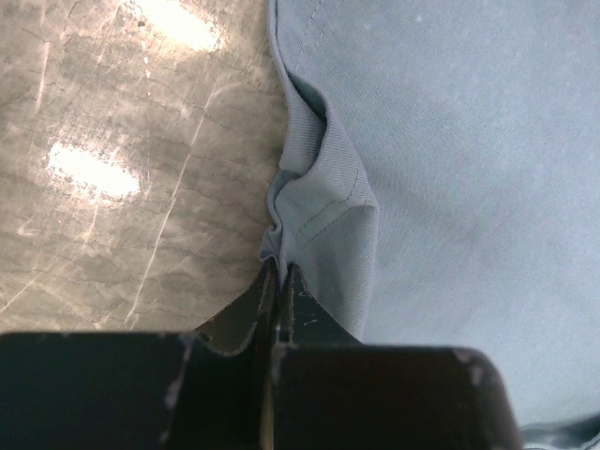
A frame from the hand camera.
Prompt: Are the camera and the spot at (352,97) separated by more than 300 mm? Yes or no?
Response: No

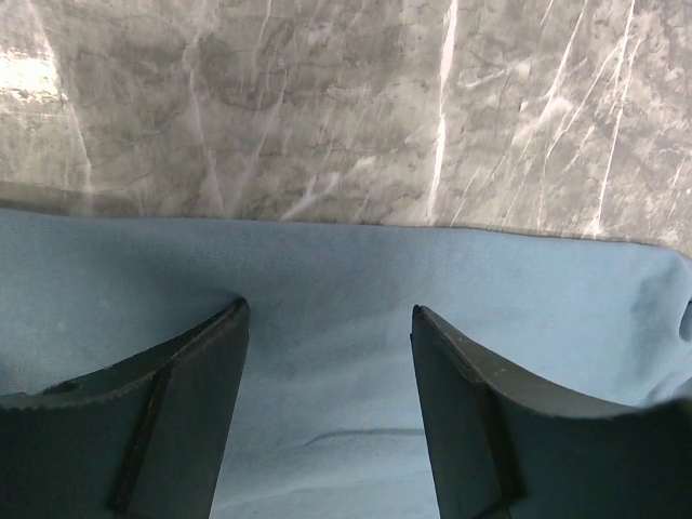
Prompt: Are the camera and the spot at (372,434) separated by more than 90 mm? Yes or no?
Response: Yes

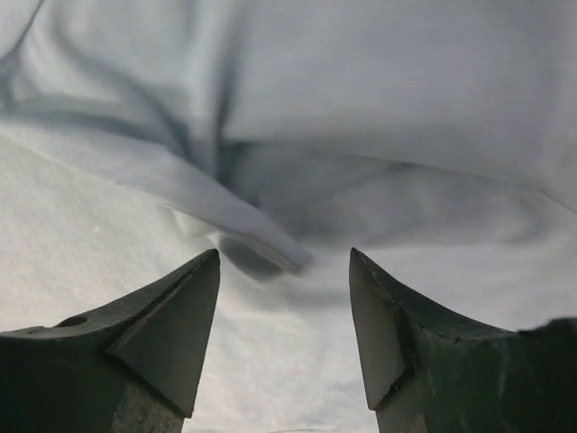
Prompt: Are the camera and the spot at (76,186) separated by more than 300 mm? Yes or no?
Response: No

